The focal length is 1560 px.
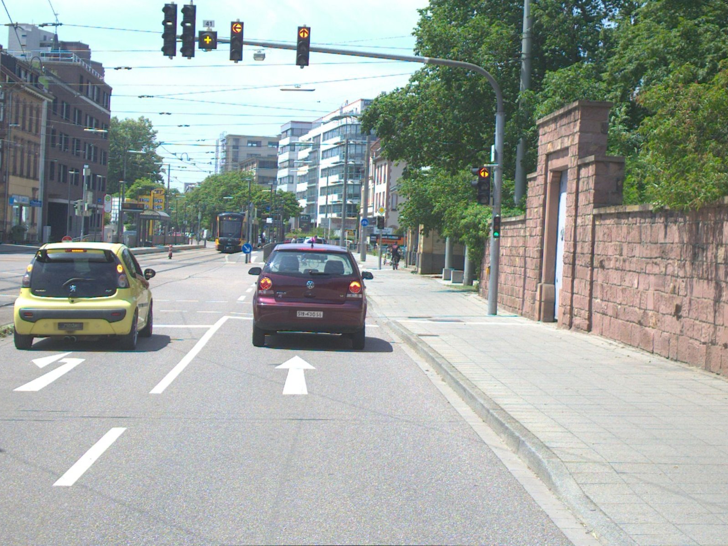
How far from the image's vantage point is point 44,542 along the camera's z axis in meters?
7.90

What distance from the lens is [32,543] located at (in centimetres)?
779

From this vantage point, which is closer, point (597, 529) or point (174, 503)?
point (597, 529)

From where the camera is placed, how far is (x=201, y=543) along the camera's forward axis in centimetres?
791

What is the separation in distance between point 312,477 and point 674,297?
11.0 metres

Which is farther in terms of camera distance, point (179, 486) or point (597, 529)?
point (179, 486)

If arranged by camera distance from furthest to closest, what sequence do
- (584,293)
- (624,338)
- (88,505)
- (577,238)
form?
(577,238)
(584,293)
(624,338)
(88,505)

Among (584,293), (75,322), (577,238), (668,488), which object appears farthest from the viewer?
(577,238)

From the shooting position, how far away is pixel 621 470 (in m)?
9.96

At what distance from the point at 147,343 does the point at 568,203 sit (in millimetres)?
11567

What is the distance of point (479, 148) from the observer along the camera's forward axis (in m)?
47.8

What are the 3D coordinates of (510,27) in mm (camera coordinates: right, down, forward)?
(3915, -6509, 41726)

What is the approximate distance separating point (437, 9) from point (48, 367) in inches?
1202

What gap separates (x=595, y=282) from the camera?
25.6 metres

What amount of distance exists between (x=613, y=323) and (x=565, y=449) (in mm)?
13752

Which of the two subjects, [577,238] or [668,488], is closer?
[668,488]

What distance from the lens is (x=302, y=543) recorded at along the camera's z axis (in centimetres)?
795

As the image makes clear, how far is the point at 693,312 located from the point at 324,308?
204 inches

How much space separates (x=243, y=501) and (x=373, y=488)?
0.95 metres

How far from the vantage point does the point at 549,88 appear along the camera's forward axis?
1796 inches

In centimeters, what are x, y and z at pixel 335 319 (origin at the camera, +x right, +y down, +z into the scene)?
(-40, 64, 2149)

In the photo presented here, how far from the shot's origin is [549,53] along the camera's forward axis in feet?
151

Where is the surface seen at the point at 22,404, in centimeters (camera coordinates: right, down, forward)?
(-311, 119, 1416)
